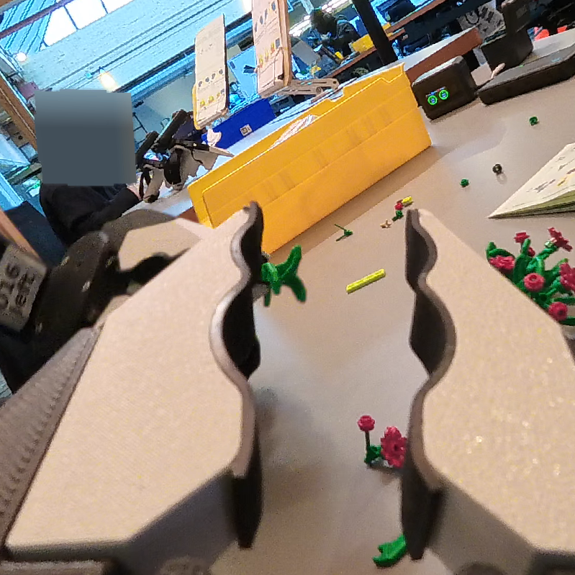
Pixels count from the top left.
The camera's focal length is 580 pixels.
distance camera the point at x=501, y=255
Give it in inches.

10.7 in

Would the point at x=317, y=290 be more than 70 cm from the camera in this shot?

no

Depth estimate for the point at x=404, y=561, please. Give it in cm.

20.1 cm

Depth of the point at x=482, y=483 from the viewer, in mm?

69 mm

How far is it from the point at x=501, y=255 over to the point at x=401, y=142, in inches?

17.1 in

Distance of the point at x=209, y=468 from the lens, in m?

0.073 m

